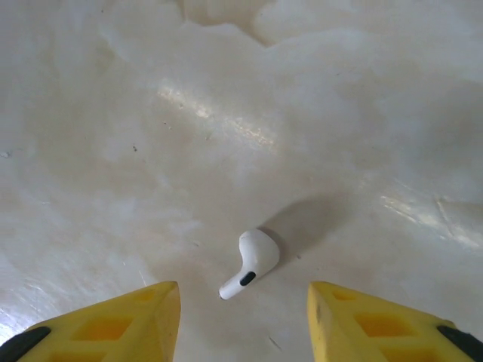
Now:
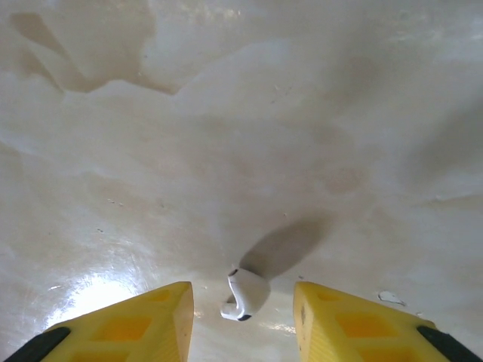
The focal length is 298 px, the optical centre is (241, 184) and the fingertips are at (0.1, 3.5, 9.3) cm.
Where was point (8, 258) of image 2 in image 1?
[25, 154]
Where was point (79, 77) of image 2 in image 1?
[204, 13]
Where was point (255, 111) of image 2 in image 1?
[321, 78]
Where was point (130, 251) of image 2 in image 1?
[149, 179]
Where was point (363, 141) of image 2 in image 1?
[394, 125]
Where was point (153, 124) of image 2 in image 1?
[239, 64]
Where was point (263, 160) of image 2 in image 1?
[312, 120]
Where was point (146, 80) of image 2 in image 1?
[253, 31]
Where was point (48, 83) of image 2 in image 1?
[178, 11]
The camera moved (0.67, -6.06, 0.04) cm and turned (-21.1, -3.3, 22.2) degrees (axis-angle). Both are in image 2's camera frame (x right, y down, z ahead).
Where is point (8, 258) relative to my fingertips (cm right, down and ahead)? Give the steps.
In image 1: (25, 154)
Lens distortion: small
Corrected for the turn = (25, 154) rotated by (21.1, 3.3, -22.2) degrees = (23, 127)
Disparity in y = 127 − 258 = -131 px
Pixels from centre = 127 − 184 = -57 px
Depth = (focal length × move down − pixels from centre × move ahead) ÷ disparity = (298 × (-6.06) − (-57) × 0.04) ÷ (-131) = (-1805.88 − (-2.28)) ÷ (-131) = -1803.6 ÷ (-131) = 13.8 cm
Right of the camera ≈ -11.0 cm
Down from the camera ≈ 3.5 cm
From the fingertips = (right, down, depth) − fingertips = (-11.0, 3.5, 13.8) − (0.1, 3.5, 9.3) = (-11.1, 0.0, 4.5) cm
Would the fingertips close on that exact spot? no
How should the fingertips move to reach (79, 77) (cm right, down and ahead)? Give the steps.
In image 1: (204, 13)
Lens distortion: small
Corrected for the turn = (204, 13) rotated by (21.1, 3.3, -22.2) degrees = (103, -137)
Disparity in y = -137 − 77 = -214 px
Pixels from centre = -137 − 184 = -321 px
Depth = (focal length × move down − pixels from centre × move ahead) ÷ disparity = (298 × (-6.06) − (-321) × 0.04) ÷ (-214) = (-1805.88 − (-12.84)) ÷ (-214) = -1793.04 ÷ (-214) = 8.4 cm
Right of the camera = (x − centre x) × depth ÷ focal length = (79 − 241) × 8.4 ÷ 298 = -4.6 cm
Down from the camera = (y − centre y) × depth ÷ focal length = (77 − 184) × 8.4 ÷ 298 = -3.0 cm
From the fingertips = (right, down, depth) − fingertips = (-4.6, -3.0, 8.4) − (0.1, 3.5, 9.3) = (-4.7, -6.5, -0.9) cm
Would the fingertips close on that exact spot? no
